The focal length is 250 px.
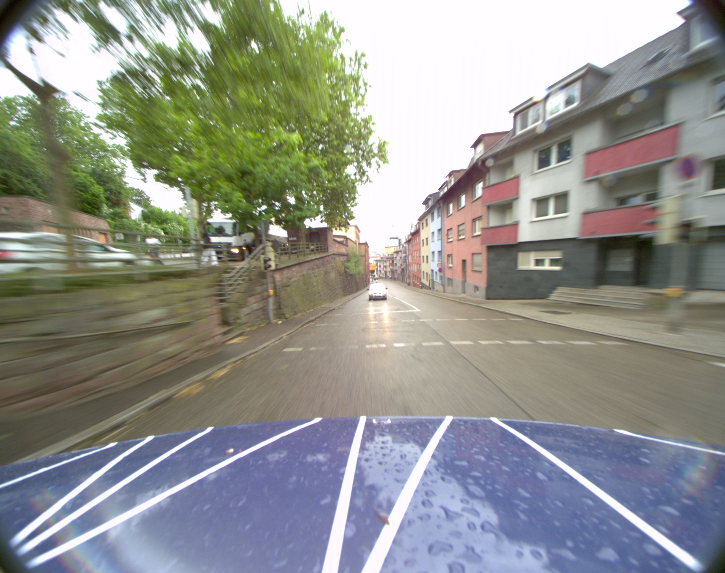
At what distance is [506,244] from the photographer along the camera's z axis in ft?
52.5

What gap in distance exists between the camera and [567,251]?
522 inches

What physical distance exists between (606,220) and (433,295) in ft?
52.7

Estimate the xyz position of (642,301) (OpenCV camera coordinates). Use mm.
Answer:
(11452, 486, 10462)

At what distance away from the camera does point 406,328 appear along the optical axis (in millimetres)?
8992

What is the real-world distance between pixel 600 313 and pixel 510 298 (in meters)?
6.47

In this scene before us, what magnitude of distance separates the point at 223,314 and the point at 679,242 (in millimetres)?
12057

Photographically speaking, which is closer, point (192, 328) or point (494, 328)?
point (192, 328)

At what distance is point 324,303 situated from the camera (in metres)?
19.4

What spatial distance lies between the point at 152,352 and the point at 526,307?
49.2 ft

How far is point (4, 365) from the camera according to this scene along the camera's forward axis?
2901mm

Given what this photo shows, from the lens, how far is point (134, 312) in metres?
4.22

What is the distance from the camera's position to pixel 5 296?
10.6 feet

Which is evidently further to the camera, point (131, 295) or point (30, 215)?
point (30, 215)

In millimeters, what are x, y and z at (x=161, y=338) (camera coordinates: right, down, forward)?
(-3708, 892, 4669)

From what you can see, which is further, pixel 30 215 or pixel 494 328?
pixel 30 215

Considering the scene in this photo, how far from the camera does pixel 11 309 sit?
126 inches

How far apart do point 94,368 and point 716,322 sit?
14262mm

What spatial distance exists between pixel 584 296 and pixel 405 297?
14.0 meters

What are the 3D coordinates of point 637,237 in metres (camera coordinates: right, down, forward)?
(12.30, -2.32, 11.43)

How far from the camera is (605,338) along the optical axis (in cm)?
685

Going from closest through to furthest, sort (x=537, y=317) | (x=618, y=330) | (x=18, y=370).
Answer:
1. (x=18, y=370)
2. (x=618, y=330)
3. (x=537, y=317)

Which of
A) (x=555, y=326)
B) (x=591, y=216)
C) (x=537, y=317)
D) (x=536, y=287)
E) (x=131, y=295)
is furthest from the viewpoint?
(x=536, y=287)
